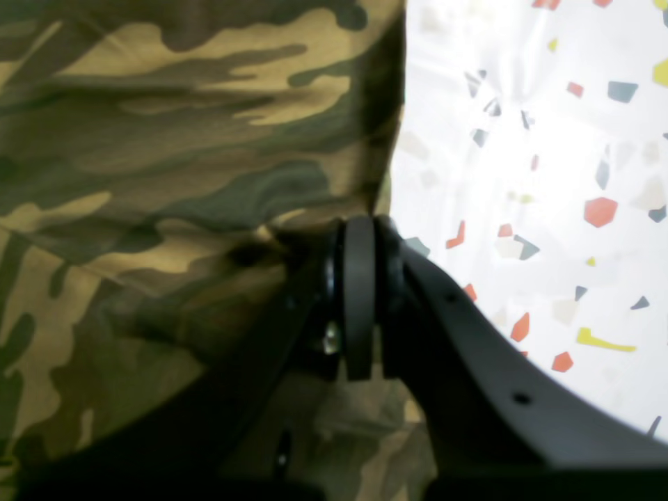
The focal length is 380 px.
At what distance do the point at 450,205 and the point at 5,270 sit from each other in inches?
5.60

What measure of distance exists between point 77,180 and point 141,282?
0.117ft

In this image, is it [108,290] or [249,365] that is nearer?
[249,365]

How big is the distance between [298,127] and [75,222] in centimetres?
7.4

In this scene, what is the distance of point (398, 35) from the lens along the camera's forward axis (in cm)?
12.3

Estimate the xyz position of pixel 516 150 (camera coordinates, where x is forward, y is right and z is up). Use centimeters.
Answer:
(13.2, 6.6, 3.6)

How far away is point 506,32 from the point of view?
12.6 centimetres

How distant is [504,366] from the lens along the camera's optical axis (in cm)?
6.0

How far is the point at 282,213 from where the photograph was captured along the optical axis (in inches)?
4.95

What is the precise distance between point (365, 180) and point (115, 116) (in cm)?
7.9

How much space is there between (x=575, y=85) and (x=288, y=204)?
111 mm

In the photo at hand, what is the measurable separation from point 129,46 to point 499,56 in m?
0.12

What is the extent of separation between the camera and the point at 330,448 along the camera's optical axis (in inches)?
5.41

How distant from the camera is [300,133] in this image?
12.6cm

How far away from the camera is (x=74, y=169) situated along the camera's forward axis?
0.402ft

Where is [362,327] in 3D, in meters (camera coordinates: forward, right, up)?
(0.092, 0.007, -0.019)

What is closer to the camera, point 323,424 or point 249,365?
point 249,365

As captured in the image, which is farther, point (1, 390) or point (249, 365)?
point (1, 390)

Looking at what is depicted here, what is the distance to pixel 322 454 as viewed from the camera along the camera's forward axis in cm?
13.8

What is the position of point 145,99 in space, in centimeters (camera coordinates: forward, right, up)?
(12.1, -5.6, 4.6)

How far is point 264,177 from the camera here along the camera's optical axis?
4.90 inches
